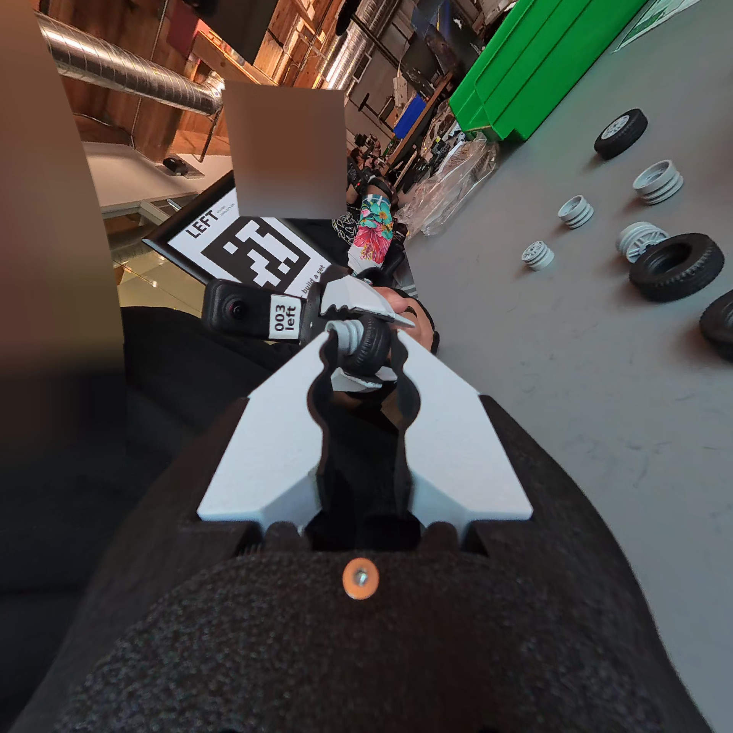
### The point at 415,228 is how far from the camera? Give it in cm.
55.4

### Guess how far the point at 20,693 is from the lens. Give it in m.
0.152

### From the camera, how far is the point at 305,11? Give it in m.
4.773

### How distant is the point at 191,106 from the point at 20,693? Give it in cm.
417.1

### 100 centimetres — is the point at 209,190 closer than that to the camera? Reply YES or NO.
YES

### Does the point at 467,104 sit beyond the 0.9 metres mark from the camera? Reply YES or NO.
NO

